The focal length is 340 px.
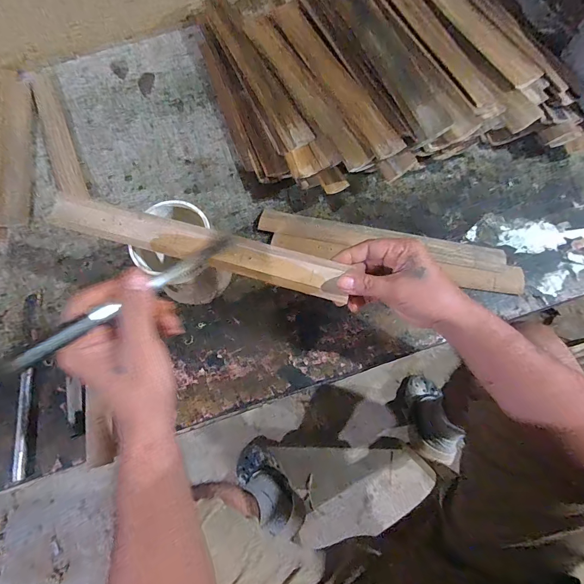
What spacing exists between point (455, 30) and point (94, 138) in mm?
600

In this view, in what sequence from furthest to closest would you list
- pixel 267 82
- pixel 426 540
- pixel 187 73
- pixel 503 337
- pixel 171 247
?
pixel 187 73, pixel 267 82, pixel 426 540, pixel 171 247, pixel 503 337

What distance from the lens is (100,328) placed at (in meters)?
0.268

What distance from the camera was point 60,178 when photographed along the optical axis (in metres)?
0.570

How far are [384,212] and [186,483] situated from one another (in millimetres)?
437

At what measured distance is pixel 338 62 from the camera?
19.46 inches

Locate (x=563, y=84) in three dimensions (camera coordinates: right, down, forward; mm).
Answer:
(382, -292, 475)

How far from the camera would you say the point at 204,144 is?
0.585 meters

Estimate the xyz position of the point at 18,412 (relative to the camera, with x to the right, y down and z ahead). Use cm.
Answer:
(-34.8, 15.4, 42.9)

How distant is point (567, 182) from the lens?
520 millimetres

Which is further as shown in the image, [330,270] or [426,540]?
[426,540]

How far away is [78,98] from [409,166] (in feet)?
2.022

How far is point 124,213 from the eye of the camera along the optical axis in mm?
393

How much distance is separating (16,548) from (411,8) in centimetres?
138.0

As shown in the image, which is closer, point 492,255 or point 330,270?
point 330,270

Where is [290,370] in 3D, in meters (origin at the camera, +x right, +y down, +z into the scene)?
(-0.003, 0.103, 0.444)

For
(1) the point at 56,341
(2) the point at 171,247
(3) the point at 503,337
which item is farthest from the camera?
(2) the point at 171,247

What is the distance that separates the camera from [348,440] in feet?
2.962

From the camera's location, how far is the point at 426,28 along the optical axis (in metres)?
0.471

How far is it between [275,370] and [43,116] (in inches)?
24.76

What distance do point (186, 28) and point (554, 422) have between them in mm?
852

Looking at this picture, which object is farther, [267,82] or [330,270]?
[267,82]

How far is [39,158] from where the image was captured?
0.588 metres
